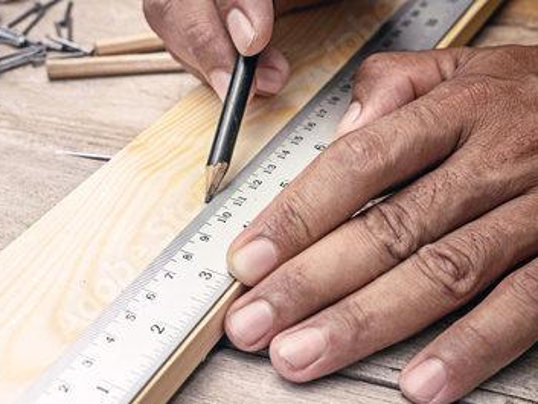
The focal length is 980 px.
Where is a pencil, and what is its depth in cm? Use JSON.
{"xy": [229, 124], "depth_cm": 33.4}
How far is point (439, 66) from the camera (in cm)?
35.0
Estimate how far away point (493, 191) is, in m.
0.308
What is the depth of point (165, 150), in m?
0.352
